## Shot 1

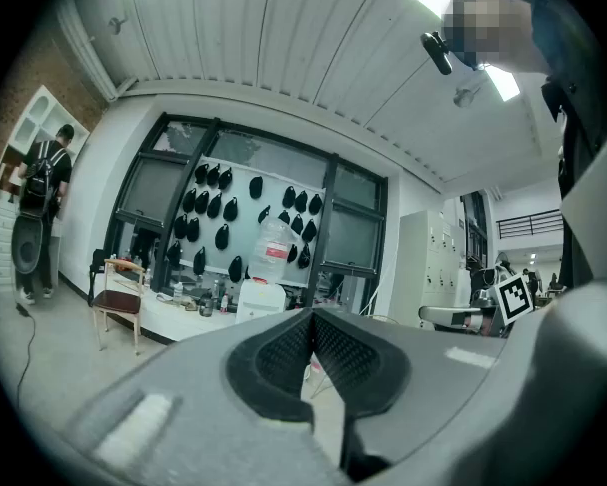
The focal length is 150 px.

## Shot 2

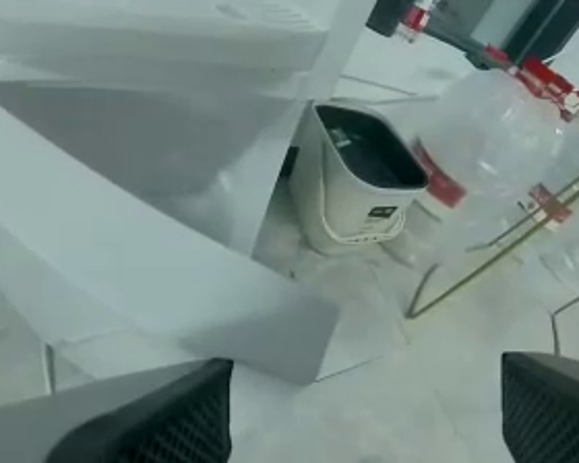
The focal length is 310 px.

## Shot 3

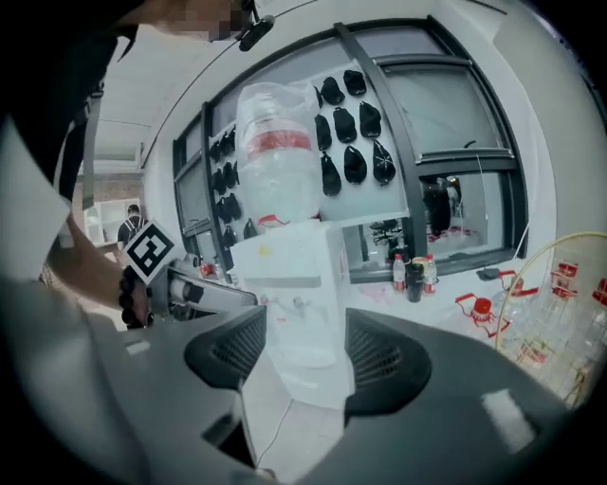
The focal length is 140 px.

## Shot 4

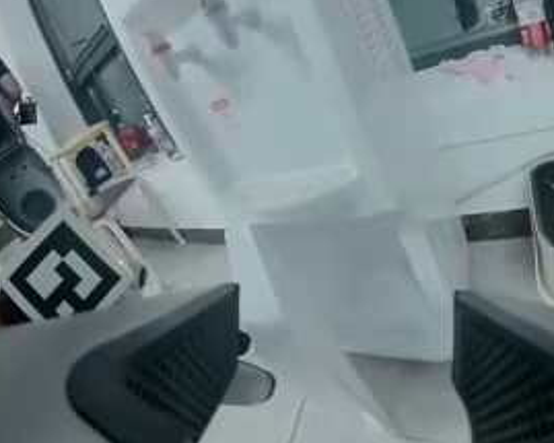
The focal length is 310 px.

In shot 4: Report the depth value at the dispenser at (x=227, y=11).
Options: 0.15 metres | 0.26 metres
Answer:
0.26 metres
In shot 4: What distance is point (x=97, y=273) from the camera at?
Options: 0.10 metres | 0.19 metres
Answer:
0.19 metres
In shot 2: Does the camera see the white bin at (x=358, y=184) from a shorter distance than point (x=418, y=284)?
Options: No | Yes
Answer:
Yes
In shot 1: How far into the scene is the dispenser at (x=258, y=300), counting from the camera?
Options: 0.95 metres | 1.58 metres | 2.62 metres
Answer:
0.95 metres
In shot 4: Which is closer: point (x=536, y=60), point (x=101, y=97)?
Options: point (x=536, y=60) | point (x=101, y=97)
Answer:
point (x=536, y=60)
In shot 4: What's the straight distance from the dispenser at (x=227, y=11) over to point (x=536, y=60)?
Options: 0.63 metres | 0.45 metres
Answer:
0.63 metres
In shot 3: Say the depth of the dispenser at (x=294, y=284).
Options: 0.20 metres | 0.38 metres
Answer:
0.38 metres
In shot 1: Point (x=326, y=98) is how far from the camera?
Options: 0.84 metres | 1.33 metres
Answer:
1.33 metres
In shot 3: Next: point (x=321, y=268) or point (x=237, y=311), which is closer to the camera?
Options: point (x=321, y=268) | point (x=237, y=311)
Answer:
point (x=237, y=311)
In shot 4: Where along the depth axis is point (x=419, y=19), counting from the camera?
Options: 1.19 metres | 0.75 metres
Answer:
0.75 metres
